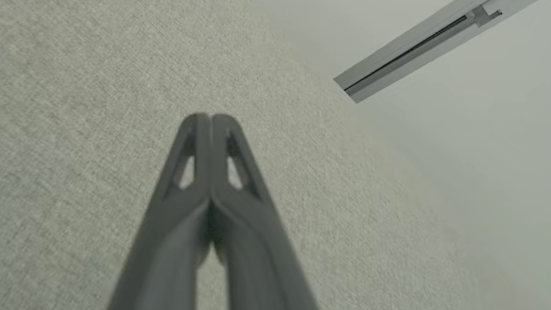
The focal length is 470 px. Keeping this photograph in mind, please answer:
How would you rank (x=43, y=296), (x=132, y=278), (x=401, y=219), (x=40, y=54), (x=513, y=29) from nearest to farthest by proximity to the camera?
(x=132, y=278) < (x=43, y=296) < (x=40, y=54) < (x=401, y=219) < (x=513, y=29)

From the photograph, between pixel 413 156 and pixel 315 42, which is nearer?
pixel 315 42

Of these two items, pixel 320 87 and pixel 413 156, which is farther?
pixel 413 156

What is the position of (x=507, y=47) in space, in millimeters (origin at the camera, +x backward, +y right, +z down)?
(-720, 347, -163)

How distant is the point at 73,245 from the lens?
0.533 feet

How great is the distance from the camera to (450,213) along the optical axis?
1.565 ft

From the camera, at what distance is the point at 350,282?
0.914ft

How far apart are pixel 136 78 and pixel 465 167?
765mm

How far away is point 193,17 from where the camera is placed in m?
0.295

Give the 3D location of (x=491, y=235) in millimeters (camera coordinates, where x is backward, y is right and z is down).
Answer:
(-956, 409, 150)

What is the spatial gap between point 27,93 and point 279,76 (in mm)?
206

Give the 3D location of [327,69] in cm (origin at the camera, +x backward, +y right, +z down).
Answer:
(-77.4, 8.6, -14.3)

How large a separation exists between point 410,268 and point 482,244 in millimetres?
196

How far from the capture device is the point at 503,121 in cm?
79.9

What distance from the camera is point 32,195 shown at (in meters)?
0.158

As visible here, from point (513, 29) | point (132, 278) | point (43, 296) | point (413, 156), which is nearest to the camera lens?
point (132, 278)

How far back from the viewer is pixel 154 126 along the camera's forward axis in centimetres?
21.7

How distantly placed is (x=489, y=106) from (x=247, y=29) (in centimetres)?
57.1

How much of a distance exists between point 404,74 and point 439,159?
0.612 feet

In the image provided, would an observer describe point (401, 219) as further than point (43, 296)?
Yes

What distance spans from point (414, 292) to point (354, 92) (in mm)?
521

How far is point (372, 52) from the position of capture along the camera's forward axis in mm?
751

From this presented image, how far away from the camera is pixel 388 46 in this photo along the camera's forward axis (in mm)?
741
